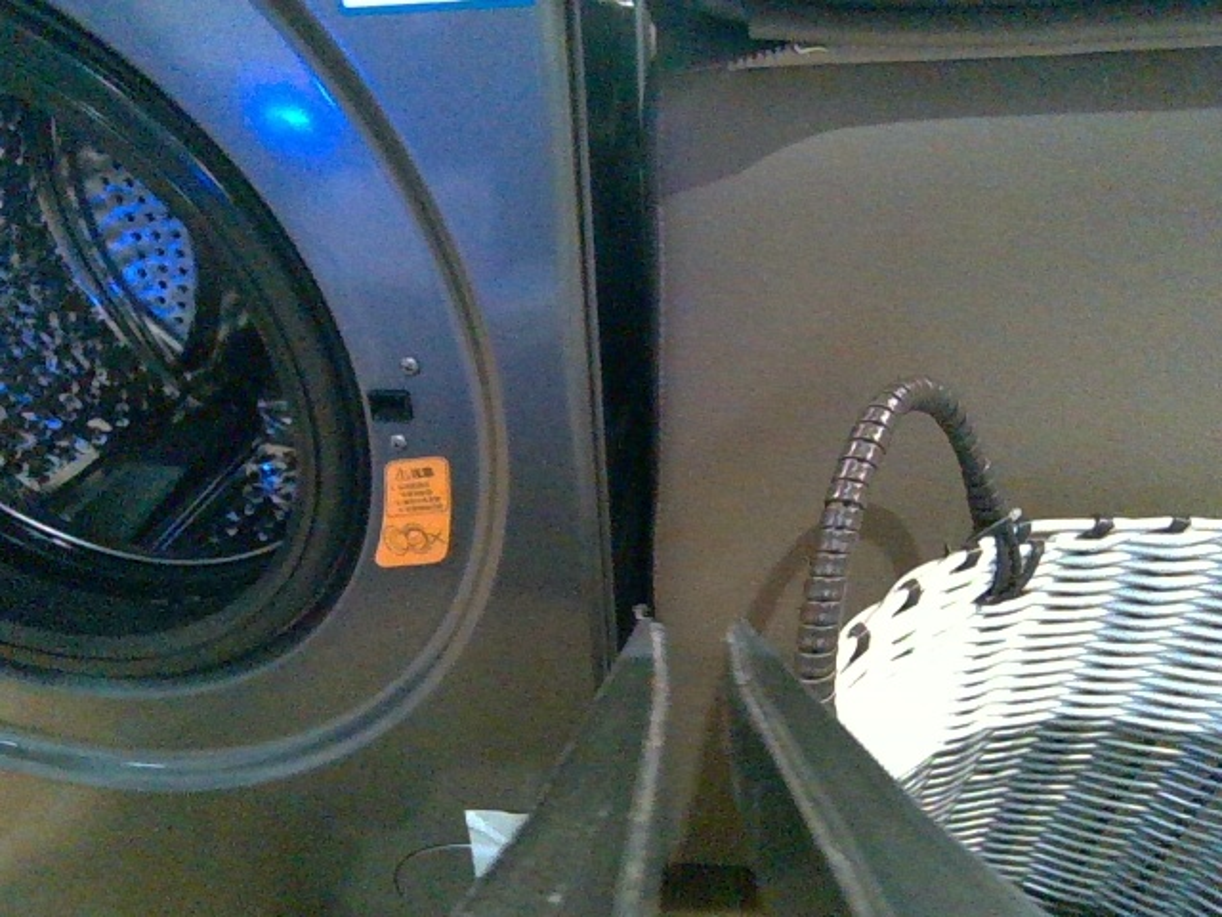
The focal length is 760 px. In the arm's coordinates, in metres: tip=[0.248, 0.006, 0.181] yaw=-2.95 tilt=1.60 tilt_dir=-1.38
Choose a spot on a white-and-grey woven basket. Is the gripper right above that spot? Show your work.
White-and-grey woven basket: pixel (1068, 690)
Going straight down, the gripper lands at: (671, 638)
Gap right in the picture ≈ 0.197 m
Gap up in the picture ≈ 0.184 m (measured in the arm's xy plane; from this camera angle, the point appears below the landing spot)
Picture right, in the arm's axes = (cos(yaw), sin(yaw)) = (cos(-2.95), sin(-2.95)) = (-0.982, -0.190)
Picture up, in the arm's axes = (-sin(yaw), cos(yaw)) = (0.190, -0.982)
Move = gap right × picture right + gap up × picture up = 0.197 × (-0.982, -0.190) + 0.184 × (0.190, -0.982) = (-0.158, -0.218) m
Target = tip + move = (0.248, 0.006) + (-0.158, -0.218) = (0.090, -0.212) m
Length of the move = √((-0.158)² + (-0.218)²) = 0.269 m
Lined up (within 0.02 m)? 0.269 ≥ 0.02, so no
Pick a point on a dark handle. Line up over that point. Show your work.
Dark handle: pixel (862, 447)
Going straight down, the gripper lands at: (671, 638)
Gap right in the picture ≈ 0.061 m
Gap up in the picture ≈ 0.115 m
Picture right, in the arm's axes = (cos(yaw), sin(yaw)) = (cos(-2.95), sin(-2.95)) = (-0.982, -0.190)
Picture up, in the arm's axes = (-sin(yaw), cos(yaw)) = (0.190, -0.982)
Move = gap right × picture right + gap up × picture up = 0.061 × (-0.982, -0.190) + 0.115 × (0.190, -0.982) = (-0.038, -0.125) m
Target = tip + move = (0.248, 0.006) + (-0.038, -0.125) = (0.210, -0.119) m
Length of the move = √((-0.038)² + (-0.125)²) = 0.131 m
Lined up before moving (within 0.02 m)? 0.131 ≥ 0.02, so no
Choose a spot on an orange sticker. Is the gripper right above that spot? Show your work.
Orange sticker: pixel (415, 509)
Going straight down, the gripper lands at: (671, 638)
Gap right in the picture ≈ -0.105 m
Gap up in the picture ≈ 0.225 m
Picture right, in the arm's axes = (cos(yaw), sin(yaw)) = (cos(-2.95), sin(-2.95)) = (-0.982, -0.190)
Picture up, in the arm's axes = (-sin(yaw), cos(yaw)) = (0.190, -0.982)
Move = gap right × picture right + gap up × picture up = -0.105 × (-0.982, -0.190) + 0.225 × (0.190, -0.982) = (0.146, -0.201) m
Target = tip + move = (0.248, 0.006) + (0.146, -0.201) = (0.394, -0.195) m
Length of the move = √(0.146² + (-0.201)²) = 0.248 m
Lined up (within 0.02 m)? 0.248 ≥ 0.02, so no
